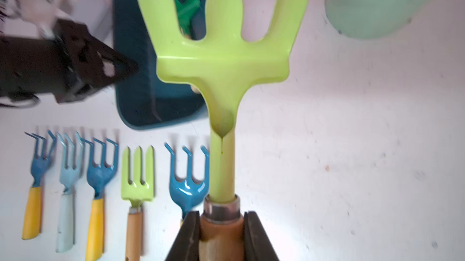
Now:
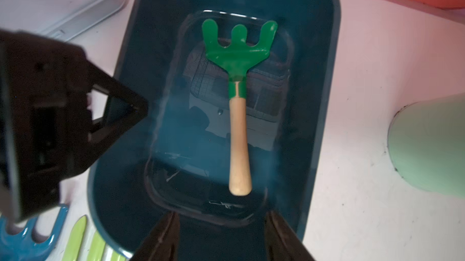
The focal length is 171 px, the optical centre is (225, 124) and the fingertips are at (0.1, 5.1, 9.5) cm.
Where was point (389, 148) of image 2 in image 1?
[328, 17]
